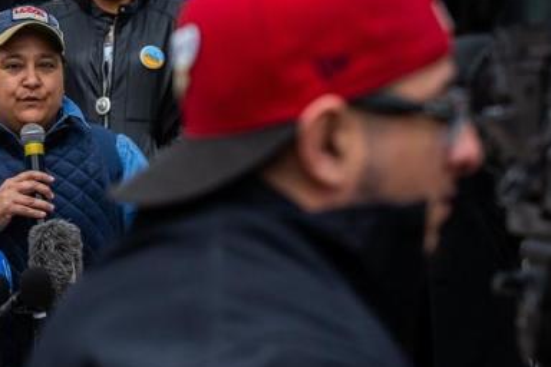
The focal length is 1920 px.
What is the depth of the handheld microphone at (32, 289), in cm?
414.1
